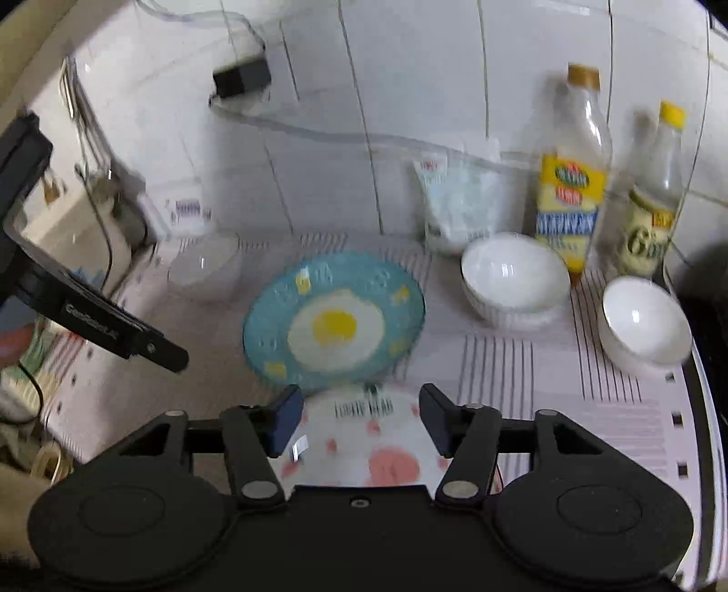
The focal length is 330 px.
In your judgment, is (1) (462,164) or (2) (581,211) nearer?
(2) (581,211)

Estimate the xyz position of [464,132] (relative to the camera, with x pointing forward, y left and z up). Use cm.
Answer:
(34.6, -12.4, 21.0)

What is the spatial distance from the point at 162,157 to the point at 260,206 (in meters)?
0.210

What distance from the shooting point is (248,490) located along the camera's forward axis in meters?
0.056

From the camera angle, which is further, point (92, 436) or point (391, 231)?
point (391, 231)

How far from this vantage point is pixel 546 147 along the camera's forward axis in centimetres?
32.1

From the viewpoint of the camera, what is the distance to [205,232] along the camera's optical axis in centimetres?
58.3

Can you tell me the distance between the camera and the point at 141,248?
0.611 m

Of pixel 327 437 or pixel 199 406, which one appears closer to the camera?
pixel 327 437

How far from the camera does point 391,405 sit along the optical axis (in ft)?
0.858

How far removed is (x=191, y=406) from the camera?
32.3 cm

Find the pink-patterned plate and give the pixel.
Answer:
[364, 450]

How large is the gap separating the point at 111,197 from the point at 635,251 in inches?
32.55

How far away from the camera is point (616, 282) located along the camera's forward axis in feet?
0.906

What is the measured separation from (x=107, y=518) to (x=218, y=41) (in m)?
0.491

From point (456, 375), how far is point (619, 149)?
337mm

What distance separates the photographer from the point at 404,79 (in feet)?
1.036

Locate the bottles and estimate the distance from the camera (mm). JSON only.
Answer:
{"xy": [570, 181], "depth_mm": 274}

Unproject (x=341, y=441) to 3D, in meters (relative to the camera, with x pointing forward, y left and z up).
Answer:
(0.249, 0.012, -0.099)
